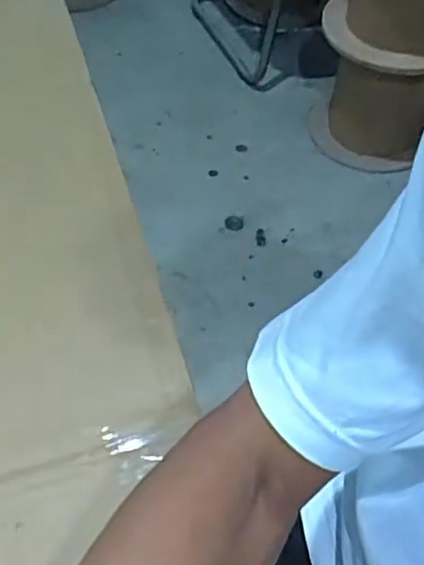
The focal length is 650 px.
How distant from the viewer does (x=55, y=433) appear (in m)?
0.474

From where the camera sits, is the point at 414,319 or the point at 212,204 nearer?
the point at 414,319

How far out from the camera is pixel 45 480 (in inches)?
17.94

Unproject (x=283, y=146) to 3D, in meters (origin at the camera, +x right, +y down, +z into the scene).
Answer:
(0.210, -0.387, 1.904)

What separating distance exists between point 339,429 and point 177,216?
1.422 metres

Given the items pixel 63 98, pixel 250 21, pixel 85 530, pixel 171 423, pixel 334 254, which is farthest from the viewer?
pixel 250 21

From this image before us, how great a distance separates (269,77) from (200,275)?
829mm

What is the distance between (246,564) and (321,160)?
5.564 feet

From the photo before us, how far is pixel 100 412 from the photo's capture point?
0.482 meters

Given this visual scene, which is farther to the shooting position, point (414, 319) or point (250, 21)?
point (250, 21)

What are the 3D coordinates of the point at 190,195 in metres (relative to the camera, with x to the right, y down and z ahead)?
(-0.055, -0.224, 1.739)

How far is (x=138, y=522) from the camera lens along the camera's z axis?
275mm

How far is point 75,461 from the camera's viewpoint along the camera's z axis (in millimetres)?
462

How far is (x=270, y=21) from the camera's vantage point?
7.103 feet

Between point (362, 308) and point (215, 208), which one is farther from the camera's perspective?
point (215, 208)

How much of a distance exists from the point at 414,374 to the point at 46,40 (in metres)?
0.793

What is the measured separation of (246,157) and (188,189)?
22.8 centimetres

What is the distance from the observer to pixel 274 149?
1895 millimetres

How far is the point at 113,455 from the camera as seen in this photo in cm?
46.1

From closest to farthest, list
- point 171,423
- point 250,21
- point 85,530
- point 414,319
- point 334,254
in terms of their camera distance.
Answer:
point 414,319
point 85,530
point 171,423
point 334,254
point 250,21

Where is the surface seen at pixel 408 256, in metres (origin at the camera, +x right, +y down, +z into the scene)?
(0.082, -0.010, 0.268)

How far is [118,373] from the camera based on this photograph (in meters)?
0.499

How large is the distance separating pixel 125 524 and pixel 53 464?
0.201m
